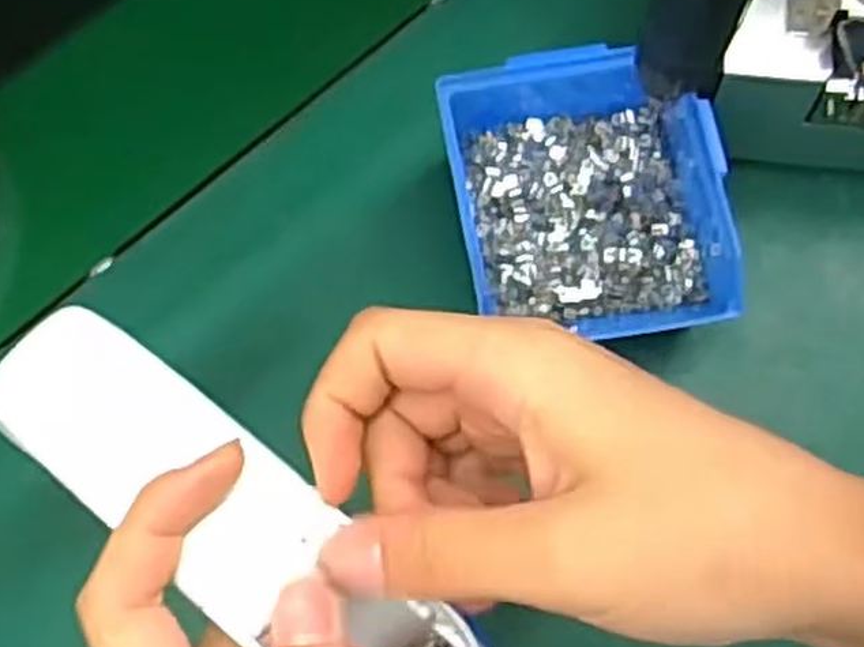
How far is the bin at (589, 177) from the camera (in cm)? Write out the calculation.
Endpoints: (568, 50), (618, 342)
Physical size: about 14.2 cm
Size in the image = sqrt((618 - 568)^2 + (342 - 50)^2) = 296 px
Focal length: about 1030 px
Depth = focal length * physical size / size in the image = 1030 * 14.2 / 296 = 49.4 cm
